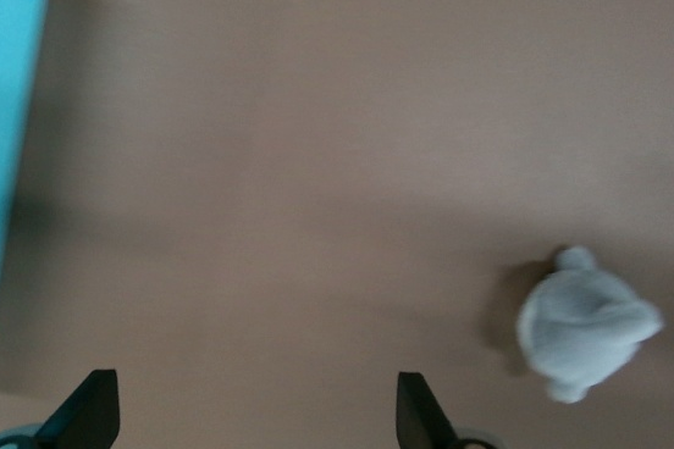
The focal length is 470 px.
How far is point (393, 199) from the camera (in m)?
0.382
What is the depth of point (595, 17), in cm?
36.3
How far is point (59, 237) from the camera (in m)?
0.374
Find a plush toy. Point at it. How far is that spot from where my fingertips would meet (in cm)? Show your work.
Where the fingertips would meet: at (257, 398), depth ≈ 16.4 cm
Plush toy: at (583, 325), depth ≈ 36.7 cm
Ahead = object depth − fingertip depth = 36.7 − 16.4 = 20.3 cm
Right of the fingertips ≈ 24.2 cm
Down from the fingertips ≈ 2.0 cm
Distance = √(ahead² + right² + down²) = √(20.3² + 24.2² + 2.0²) = 31.7 cm
